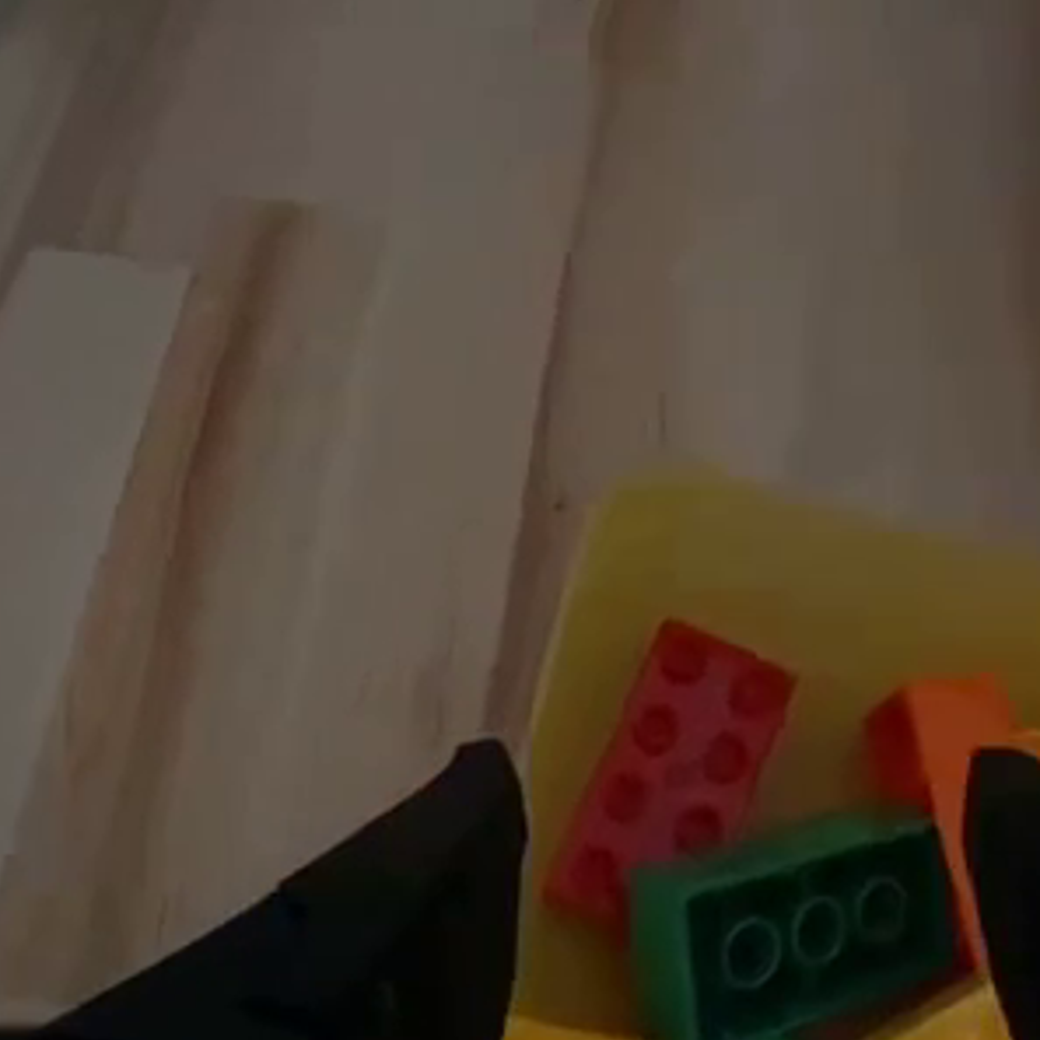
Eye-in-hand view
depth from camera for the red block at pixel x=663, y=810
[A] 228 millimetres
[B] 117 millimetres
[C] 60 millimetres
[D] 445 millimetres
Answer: [A] 228 millimetres
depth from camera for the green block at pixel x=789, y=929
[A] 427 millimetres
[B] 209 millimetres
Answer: [B] 209 millimetres
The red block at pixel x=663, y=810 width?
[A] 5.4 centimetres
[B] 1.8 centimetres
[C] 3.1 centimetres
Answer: [C] 3.1 centimetres
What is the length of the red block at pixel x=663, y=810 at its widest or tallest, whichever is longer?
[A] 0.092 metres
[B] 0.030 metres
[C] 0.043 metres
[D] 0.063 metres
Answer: [D] 0.063 metres
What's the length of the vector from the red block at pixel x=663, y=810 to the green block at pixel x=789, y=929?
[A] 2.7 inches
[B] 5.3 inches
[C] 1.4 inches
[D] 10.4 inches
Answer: [C] 1.4 inches
